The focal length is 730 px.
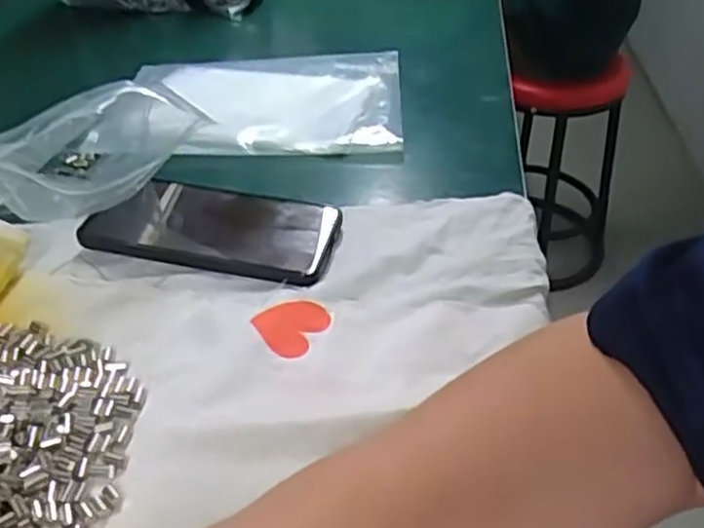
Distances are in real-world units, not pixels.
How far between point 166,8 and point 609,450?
78.7 cm

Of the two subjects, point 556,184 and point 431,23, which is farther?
point 556,184

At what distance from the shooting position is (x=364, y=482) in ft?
0.803

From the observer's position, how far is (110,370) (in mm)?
393

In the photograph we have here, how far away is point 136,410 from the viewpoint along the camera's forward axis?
1.220ft

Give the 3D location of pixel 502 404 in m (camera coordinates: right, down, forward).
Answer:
(0.057, 0.054, 0.279)

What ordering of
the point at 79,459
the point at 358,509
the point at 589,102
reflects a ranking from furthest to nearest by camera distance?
the point at 589,102 → the point at 79,459 → the point at 358,509

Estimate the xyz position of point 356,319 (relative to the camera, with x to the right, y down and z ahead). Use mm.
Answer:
(3, 32, 423)

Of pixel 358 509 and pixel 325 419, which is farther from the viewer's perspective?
pixel 325 419

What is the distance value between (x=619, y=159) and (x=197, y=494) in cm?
145.7

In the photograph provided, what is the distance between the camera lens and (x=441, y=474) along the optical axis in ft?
0.827

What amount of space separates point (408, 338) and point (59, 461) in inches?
7.39

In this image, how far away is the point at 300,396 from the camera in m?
0.376

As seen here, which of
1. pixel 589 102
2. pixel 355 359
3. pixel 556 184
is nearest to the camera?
pixel 355 359

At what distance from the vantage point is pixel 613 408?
10.95 inches

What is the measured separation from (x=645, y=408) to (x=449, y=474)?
87 millimetres

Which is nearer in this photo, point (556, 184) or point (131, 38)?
point (131, 38)

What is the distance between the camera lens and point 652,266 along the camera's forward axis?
1.028ft

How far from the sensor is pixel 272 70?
702 millimetres

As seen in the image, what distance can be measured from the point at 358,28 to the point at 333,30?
3.5 cm

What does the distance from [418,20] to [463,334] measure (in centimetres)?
64.0

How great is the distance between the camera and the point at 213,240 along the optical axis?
0.477 meters

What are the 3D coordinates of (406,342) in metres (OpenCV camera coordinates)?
(0.030, 0.044, 0.407)
